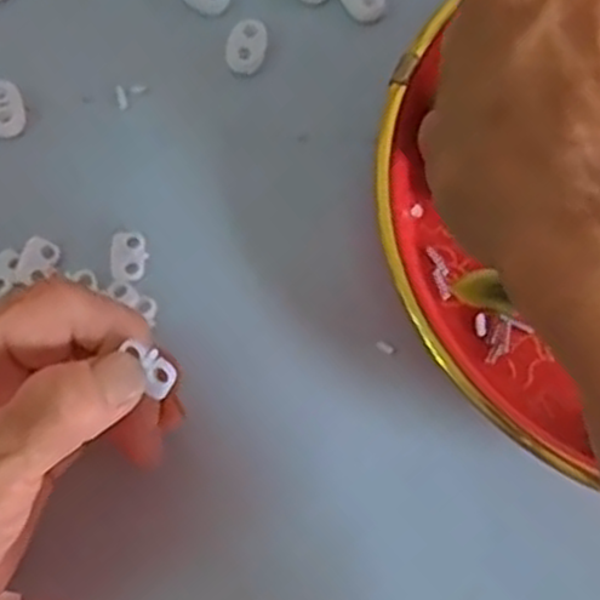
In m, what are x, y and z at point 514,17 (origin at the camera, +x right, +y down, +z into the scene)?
(0.056, -0.073, 0.246)

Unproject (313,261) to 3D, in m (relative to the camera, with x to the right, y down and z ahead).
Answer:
(0.005, -0.013, 0.325)

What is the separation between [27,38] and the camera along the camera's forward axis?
35.0 centimetres

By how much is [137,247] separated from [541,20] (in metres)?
0.155

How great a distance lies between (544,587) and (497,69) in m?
0.160

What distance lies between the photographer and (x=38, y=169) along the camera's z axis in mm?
332

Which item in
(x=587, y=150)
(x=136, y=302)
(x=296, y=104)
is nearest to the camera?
(x=587, y=150)

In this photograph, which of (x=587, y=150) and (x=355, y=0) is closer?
(x=587, y=150)

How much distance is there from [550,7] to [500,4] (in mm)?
13

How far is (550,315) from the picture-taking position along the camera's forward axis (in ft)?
0.715

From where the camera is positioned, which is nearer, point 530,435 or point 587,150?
point 587,150

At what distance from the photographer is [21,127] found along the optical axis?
0.337 meters

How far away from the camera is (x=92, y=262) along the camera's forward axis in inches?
12.65

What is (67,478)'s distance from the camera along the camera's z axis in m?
0.292

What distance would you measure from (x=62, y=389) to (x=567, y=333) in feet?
0.419

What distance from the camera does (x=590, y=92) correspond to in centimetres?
23.6

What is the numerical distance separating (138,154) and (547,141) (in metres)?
0.164

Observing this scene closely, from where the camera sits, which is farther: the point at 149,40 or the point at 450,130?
the point at 149,40

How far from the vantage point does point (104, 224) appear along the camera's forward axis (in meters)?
0.328

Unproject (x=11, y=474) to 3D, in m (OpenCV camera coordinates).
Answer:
(-0.075, 0.045, 0.224)

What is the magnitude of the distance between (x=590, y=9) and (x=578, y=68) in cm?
2.2

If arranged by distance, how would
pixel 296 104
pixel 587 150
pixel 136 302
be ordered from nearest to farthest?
pixel 587 150
pixel 136 302
pixel 296 104

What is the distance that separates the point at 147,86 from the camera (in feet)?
1.139
